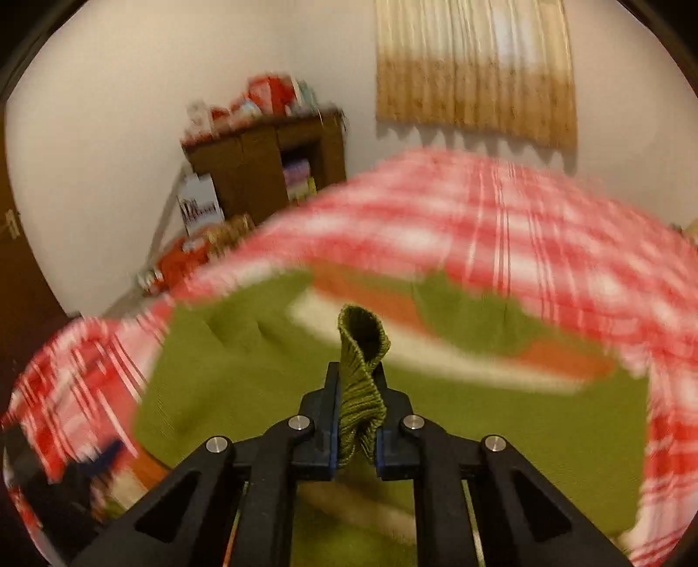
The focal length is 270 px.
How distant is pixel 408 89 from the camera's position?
4.539ft

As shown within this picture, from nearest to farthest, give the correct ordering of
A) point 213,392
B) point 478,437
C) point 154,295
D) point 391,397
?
1. point 391,397
2. point 478,437
3. point 213,392
4. point 154,295

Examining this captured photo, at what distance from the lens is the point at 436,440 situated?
6.6 cm

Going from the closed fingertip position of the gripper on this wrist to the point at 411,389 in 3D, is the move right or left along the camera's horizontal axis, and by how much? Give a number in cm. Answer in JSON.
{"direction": "right", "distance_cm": 4.3}

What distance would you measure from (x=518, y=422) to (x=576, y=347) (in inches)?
4.47

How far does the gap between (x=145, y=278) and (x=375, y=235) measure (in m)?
1.504

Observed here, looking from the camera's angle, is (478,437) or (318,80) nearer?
(478,437)

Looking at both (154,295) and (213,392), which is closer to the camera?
(213,392)

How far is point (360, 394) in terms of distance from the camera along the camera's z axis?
0.085 m

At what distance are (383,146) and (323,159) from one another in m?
0.481

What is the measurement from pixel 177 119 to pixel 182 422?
1.796 meters

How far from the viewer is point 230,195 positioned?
135.2 cm

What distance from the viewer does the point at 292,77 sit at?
1.469 metres

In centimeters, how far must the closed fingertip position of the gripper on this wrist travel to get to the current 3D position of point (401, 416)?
5.1

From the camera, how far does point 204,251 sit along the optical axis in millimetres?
1260

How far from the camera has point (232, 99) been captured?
137.0 centimetres

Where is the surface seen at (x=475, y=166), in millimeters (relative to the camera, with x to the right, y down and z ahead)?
(419, -452, 745)

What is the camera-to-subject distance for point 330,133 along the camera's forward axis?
1.705 meters

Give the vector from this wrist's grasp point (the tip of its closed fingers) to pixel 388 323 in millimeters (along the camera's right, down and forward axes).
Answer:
(32, -17, 104)

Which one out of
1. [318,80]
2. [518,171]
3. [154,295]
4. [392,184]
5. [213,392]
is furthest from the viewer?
[318,80]

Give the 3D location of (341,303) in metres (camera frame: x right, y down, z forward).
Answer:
(-0.008, 0.002, 0.250)

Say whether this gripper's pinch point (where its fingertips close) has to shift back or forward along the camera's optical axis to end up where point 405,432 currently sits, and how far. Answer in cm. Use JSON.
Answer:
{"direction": "back", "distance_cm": 5.7}

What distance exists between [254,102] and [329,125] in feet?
1.931

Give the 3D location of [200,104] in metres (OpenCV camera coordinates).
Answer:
(-0.881, -1.155, 1.061)

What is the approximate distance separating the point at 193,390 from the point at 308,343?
103 mm

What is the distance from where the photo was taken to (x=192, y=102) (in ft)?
3.412

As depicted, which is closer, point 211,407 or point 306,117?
point 211,407
